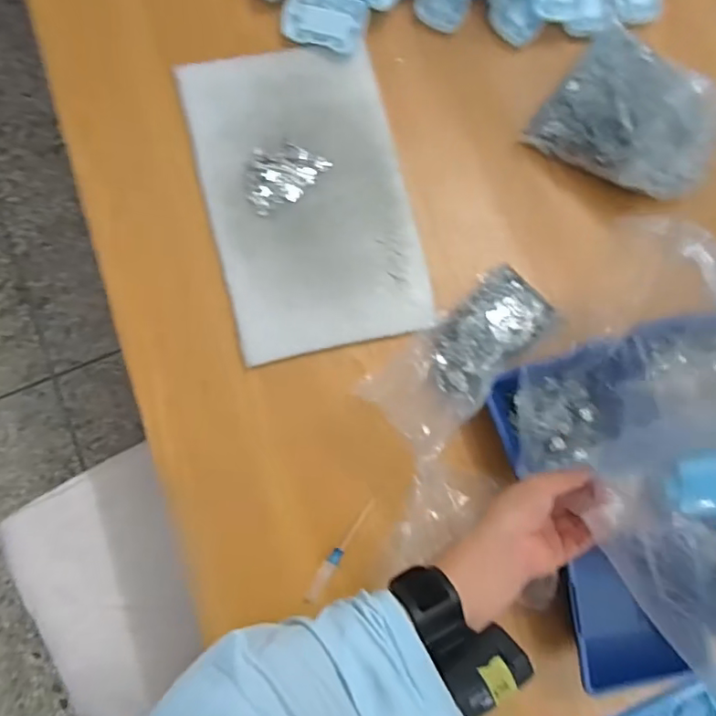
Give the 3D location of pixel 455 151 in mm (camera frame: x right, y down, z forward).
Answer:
(108, -231, 609)

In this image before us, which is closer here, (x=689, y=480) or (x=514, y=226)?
(x=689, y=480)

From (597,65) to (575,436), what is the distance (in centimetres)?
37.6

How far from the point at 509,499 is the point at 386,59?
48.8cm

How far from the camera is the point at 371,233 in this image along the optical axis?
0.575 m

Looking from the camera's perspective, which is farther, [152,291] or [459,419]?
[152,291]

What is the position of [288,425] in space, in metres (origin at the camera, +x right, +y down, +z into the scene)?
(-0.069, 0.066, 0.538)

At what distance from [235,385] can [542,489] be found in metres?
0.300

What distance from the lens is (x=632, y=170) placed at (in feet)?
1.858

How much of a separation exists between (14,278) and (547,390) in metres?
1.224

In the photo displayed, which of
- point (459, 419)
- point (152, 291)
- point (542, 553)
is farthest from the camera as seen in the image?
point (152, 291)

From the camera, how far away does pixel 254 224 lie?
1.840 ft

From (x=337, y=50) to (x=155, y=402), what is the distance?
41.8 cm

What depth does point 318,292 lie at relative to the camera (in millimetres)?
560

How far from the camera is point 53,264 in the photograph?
1.279 m

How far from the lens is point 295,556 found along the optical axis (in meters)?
0.518

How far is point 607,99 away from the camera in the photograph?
54.7cm

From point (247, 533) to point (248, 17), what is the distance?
55.7cm

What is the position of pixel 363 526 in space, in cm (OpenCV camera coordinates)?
(0.6, 16.1, 52.2)

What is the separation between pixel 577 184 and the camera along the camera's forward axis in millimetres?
600

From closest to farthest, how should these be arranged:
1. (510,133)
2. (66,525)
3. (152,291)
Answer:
(152,291)
(510,133)
(66,525)

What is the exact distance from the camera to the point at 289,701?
29.6 centimetres

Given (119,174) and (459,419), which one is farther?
(119,174)
